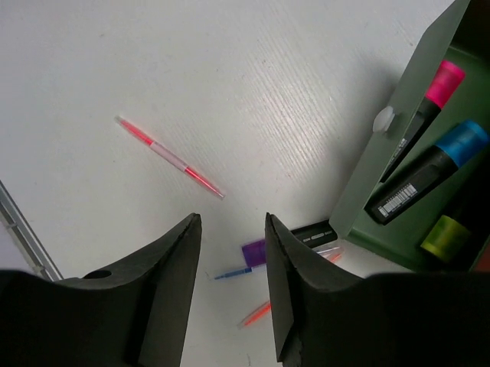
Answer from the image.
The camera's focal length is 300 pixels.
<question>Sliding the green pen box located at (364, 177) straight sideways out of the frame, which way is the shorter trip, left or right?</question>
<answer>right</answer>
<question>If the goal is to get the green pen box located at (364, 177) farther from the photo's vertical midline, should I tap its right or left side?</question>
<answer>left</answer>
